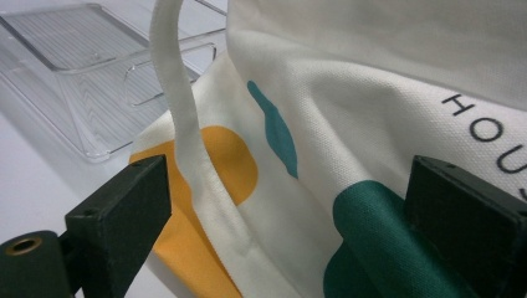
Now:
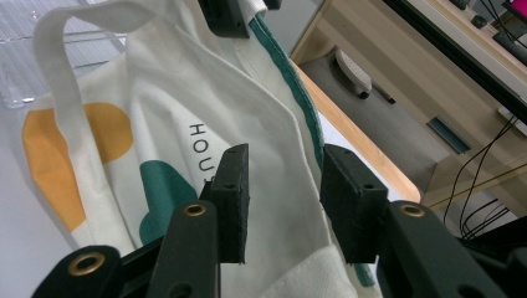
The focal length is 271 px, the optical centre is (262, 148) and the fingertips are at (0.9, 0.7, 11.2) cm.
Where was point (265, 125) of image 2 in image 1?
out of view
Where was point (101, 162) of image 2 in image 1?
[235, 206]
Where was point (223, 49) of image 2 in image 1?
out of view
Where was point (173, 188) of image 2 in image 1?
[411, 220]
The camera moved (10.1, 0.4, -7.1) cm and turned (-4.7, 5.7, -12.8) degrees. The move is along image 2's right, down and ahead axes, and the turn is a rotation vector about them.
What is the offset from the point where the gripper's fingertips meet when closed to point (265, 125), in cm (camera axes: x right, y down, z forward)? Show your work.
Same point in image 1: out of view, so can't triangulate
Depth: about 15.6 cm
Right of the camera = (x - centre x) * depth / focal length = (265 - 262) * 15.6 / 271 = 0.2 cm
Down from the camera = (y - centre y) * depth / focal length = (125 - 148) * 15.6 / 271 = -1.3 cm
From the fingertips = (right, down, depth) - fingertips = (0.2, -1.3, 15.6) - (0.9, 0.7, 11.2) = (-0.7, -2.0, 4.4) cm
Between the fingers? no
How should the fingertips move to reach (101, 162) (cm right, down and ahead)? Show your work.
Same point in image 1: (235, 206)
Lens distortion: small
Without the rotation = (235, 206) rotated by (4.7, -5.7, 12.8) degrees = (198, 174)
Shift in x = 198 - 101 = 97 px
Pixels from centre = 198 - 262 = -64 px
Depth = (focal length * move right - pixels from centre * move ahead) / shift = (271 * 10.1 - (-64) * (-7.1)) / 97 = (2737.1 - 454.4) / 97 = 2282.7 / 97 = 23.5 cm
Right of the camera: about -14.1 cm
Down from the camera: about 1.2 cm
From the fingertips = (right, down, depth) - fingertips = (-14.1, 1.2, 23.5) - (0.9, 0.7, 11.2) = (-15.0, 0.5, 12.3) cm
Between the fingers? no
